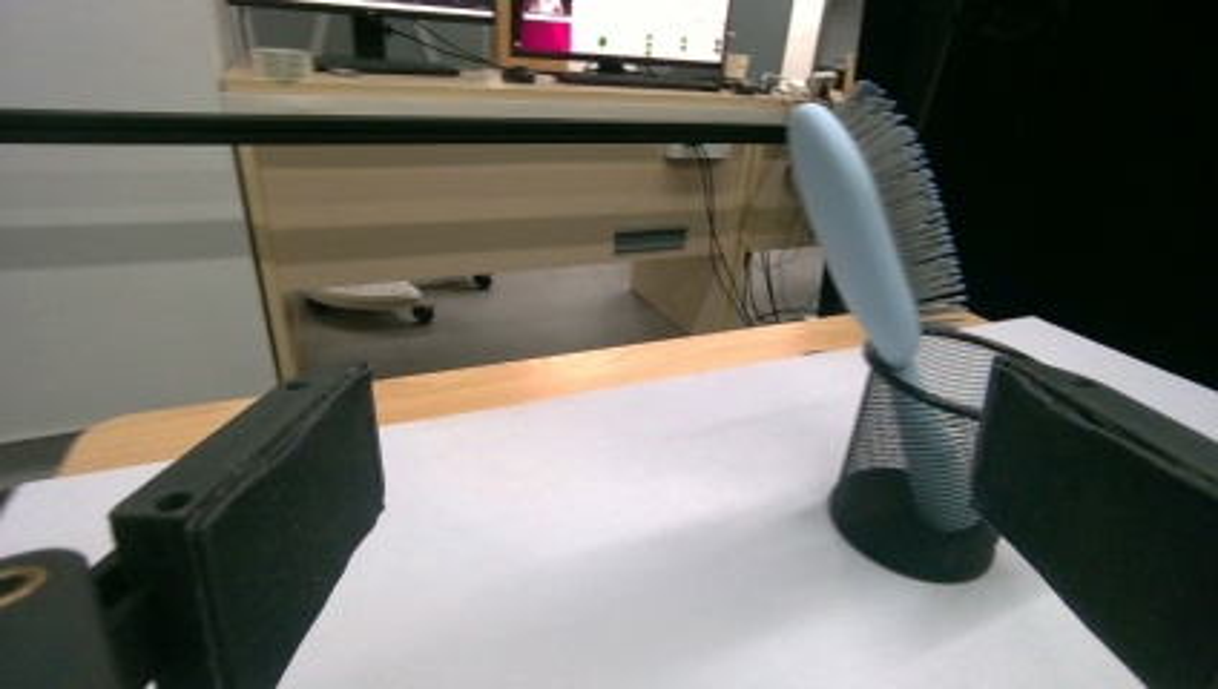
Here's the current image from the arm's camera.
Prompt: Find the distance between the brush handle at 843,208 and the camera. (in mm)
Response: Its depth is about 233 millimetres.

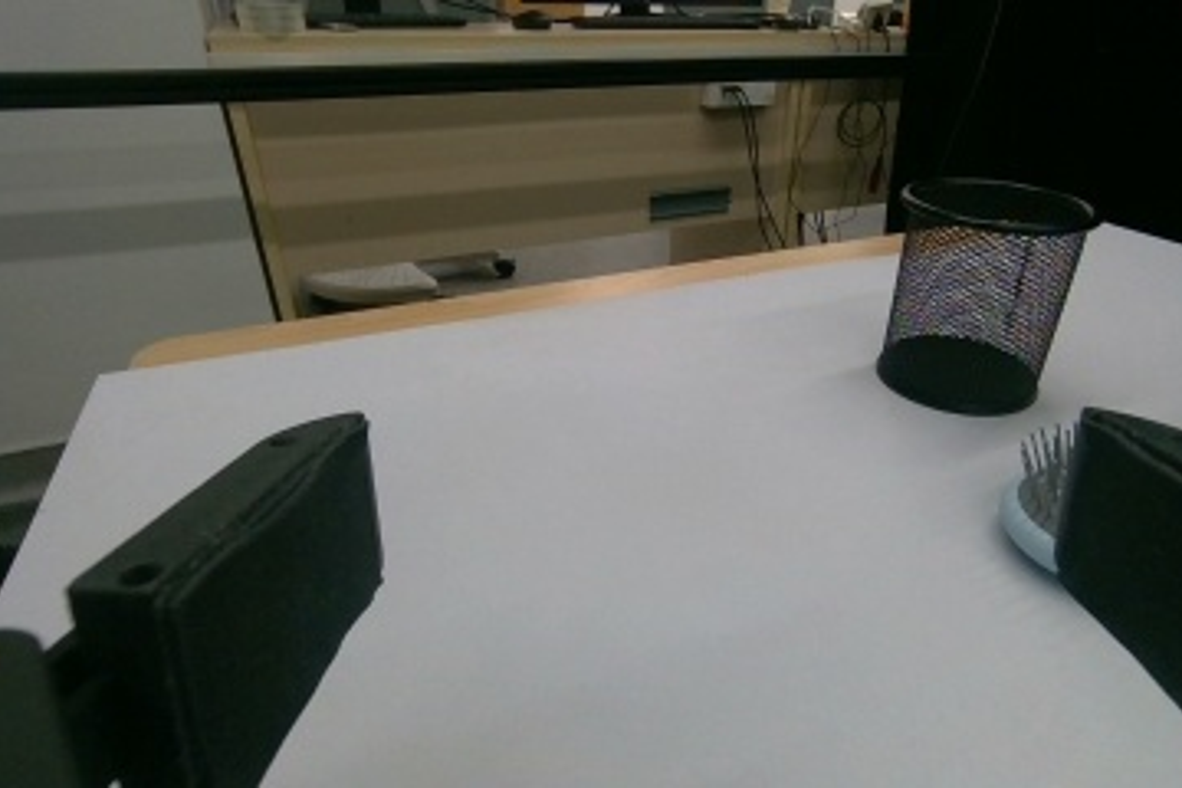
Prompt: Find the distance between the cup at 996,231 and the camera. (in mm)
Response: Its depth is about 310 millimetres.

